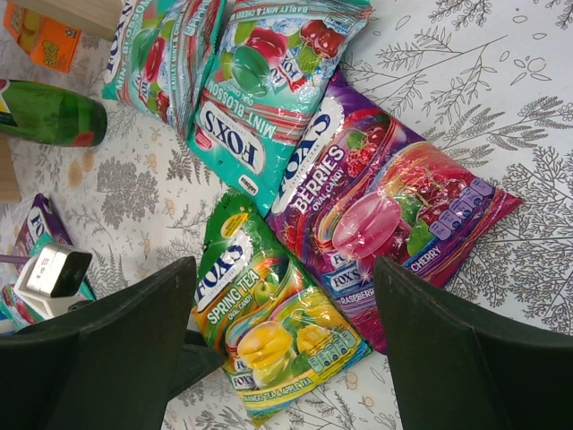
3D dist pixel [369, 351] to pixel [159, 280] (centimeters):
18.7
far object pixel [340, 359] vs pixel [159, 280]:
pixel [340, 359]
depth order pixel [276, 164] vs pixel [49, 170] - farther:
pixel [49, 170]
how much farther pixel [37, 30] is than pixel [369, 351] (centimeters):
20.1
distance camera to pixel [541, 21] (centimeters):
19.5
